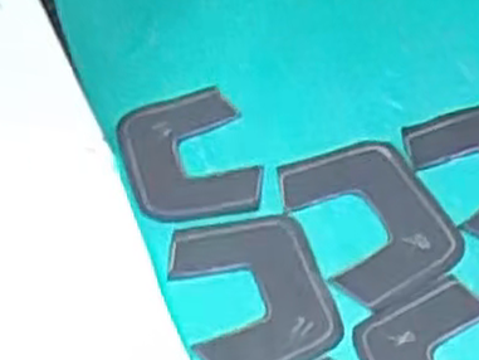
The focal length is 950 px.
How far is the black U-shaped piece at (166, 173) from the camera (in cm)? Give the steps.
Edges: (172, 99), (207, 217)
True size ≈ 7.5 cm
Size in pixels = √((207 − 172)² + (217 − 99)²) = 123 px
Distance = focal length × true size ÷ size in pixels = 950 × 7.5 ÷ 123 = 57.9 cm
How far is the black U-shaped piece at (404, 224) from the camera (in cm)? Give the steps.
Edges: (324, 154), (414, 291)
True size ≈ 9.6 cm
Size in pixels = √((414 − 324)² + (291 − 154)²) = 164 px
Distance = focal length × true size ÷ size in pixels = 950 × 9.6 ÷ 164 = 55.6 cm
